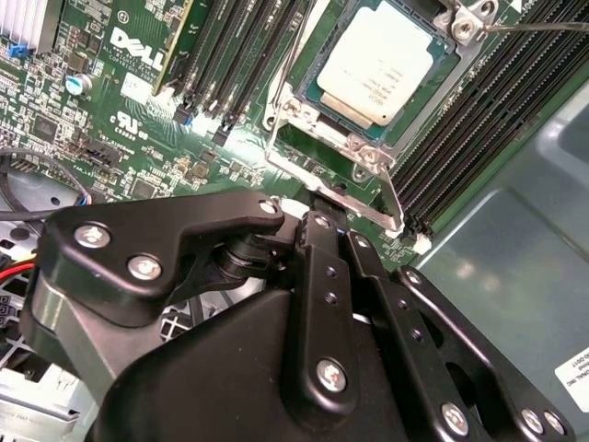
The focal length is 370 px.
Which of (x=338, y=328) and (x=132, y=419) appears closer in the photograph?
(x=132, y=419)

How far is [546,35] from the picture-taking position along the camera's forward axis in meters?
0.16

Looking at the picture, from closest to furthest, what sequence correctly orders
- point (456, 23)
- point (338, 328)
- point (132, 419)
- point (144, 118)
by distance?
point (132, 419), point (338, 328), point (456, 23), point (144, 118)

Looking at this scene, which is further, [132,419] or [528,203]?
[528,203]

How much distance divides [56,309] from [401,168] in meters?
0.17

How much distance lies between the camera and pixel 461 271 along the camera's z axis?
19.2cm

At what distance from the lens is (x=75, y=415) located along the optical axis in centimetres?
19.0

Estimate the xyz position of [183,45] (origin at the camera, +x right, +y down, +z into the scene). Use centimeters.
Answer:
(-4.6, -7.2, 15.1)

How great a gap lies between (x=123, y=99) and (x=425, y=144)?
0.16 meters

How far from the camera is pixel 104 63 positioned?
6.91 inches

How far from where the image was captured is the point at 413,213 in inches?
8.21

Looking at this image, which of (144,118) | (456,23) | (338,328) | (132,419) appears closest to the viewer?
(132,419)

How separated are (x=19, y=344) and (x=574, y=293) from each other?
262 mm

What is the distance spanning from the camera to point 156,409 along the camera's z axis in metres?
0.05

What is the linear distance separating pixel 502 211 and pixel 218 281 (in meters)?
0.15

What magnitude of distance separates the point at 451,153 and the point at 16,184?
0.26m

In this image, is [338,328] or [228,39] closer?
[338,328]

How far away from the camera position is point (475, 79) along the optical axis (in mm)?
174

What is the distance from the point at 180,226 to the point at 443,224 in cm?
17.2

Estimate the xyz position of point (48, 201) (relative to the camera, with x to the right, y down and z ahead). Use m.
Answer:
(-0.157, -0.011, 0.231)

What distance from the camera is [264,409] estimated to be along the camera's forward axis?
5.9 cm

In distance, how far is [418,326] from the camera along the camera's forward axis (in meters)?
0.09

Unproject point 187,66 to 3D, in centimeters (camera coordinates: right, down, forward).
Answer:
(-5.0, -7.1, 17.0)
